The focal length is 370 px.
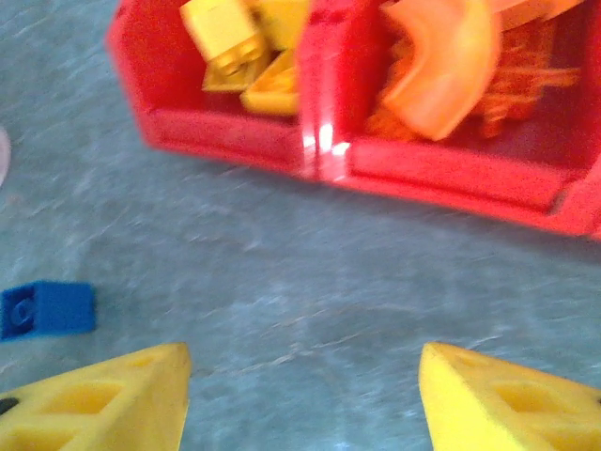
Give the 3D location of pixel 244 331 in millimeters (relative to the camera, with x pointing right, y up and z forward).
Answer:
(-36, -65, 218)

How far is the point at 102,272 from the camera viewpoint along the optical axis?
259mm

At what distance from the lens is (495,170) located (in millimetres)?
153

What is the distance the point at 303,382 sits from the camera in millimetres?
202

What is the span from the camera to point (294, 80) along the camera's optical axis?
206 mm

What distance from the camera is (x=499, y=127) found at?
18.6 centimetres

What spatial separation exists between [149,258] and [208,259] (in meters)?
0.046

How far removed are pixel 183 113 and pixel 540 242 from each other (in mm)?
202

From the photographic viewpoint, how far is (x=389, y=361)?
0.191 metres

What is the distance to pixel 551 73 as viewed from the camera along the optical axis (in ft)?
0.564

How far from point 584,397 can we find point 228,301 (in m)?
0.189

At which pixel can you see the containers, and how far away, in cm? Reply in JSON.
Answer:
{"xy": [236, 132], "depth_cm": 19.9}

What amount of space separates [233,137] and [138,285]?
4.89 inches

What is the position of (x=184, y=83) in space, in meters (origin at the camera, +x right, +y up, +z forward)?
(-0.077, 0.090, 0.236)

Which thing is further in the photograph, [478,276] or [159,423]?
[478,276]

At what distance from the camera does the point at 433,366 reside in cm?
8.4

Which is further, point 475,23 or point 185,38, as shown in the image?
point 185,38

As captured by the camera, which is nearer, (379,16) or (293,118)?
(379,16)
